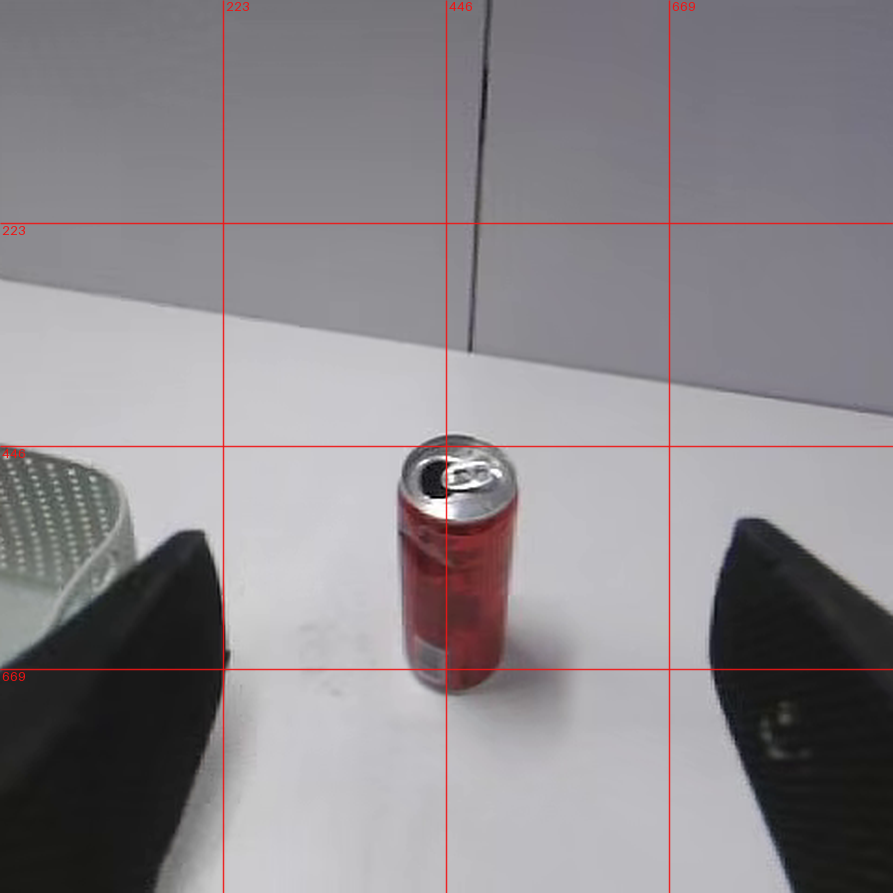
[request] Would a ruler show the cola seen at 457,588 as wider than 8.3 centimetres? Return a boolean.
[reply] False
